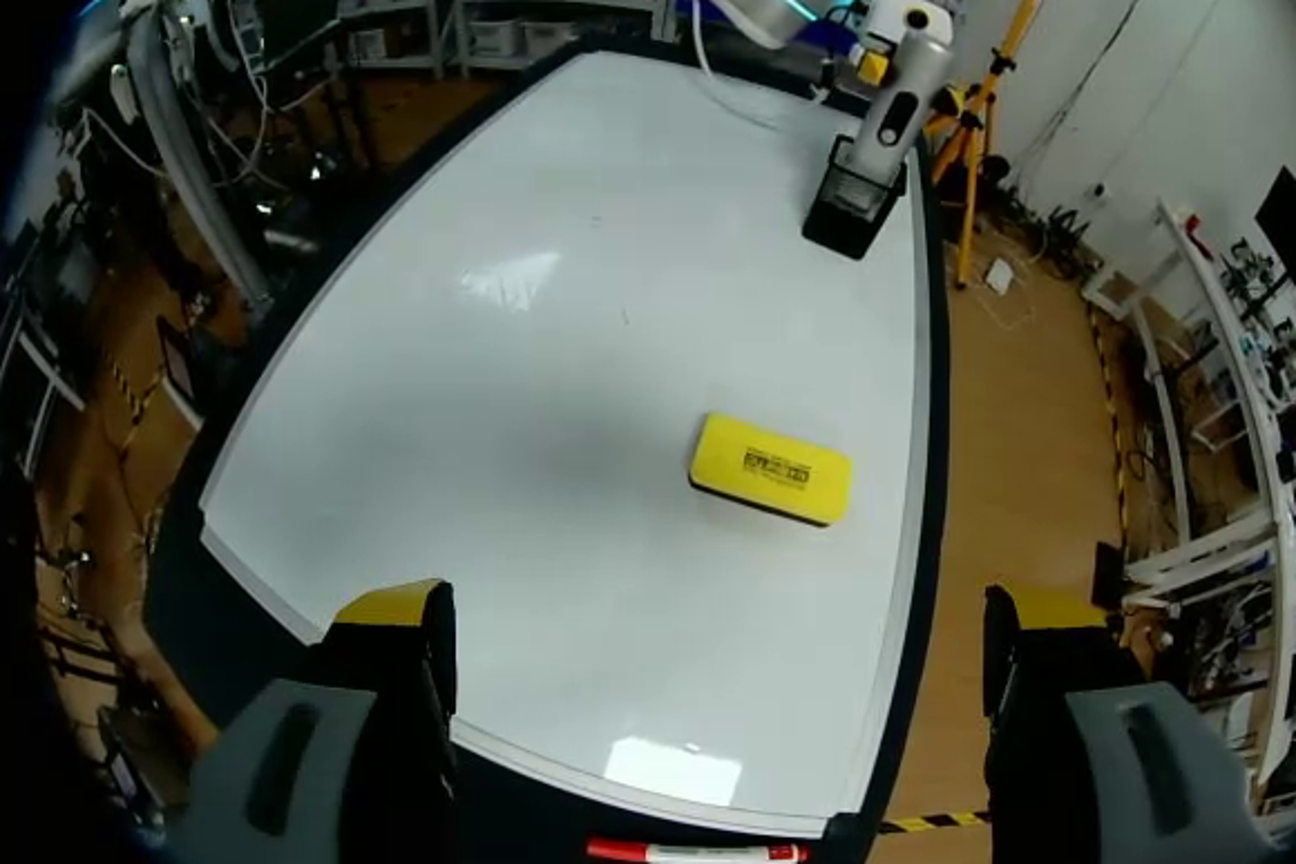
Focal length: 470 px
**How wide does the yellow eraser located at <760, 467> measure?**
52 mm

**Tell me the distance from the viewpoint to the yellow eraser located at <760, 467>.**
309 mm

**How long does the yellow eraser located at <760, 467> measure from end to end?**
106 mm

